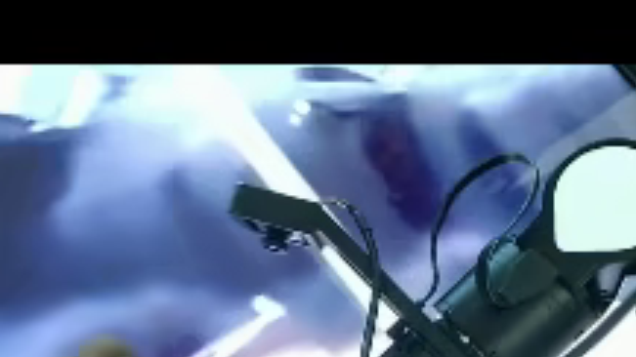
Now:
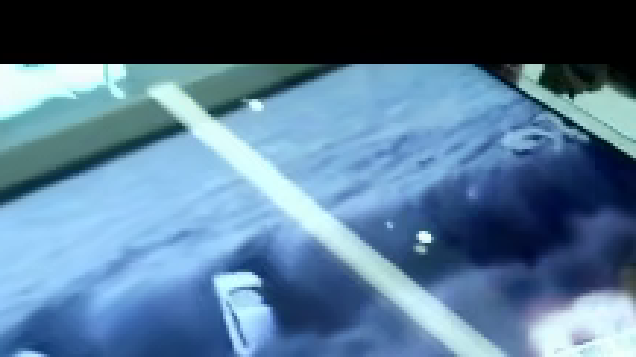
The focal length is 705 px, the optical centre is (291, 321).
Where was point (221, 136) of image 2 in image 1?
out of view
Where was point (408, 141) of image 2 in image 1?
out of view
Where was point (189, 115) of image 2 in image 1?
out of view
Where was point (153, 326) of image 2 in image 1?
out of view
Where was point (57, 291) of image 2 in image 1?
out of view
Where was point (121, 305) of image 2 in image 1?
out of view
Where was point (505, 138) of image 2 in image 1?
out of view
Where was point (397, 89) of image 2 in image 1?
out of view
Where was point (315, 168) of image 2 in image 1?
out of view
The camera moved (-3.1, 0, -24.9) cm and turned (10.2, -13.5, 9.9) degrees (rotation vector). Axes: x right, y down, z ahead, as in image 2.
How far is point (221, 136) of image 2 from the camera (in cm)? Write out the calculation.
Same point in image 1: out of view, so can't triangulate
Depth by eye ≈ 84.7 cm
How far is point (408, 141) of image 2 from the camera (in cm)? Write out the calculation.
Same point in image 1: out of view, so can't triangulate
Depth by eye ≈ 85.2 cm
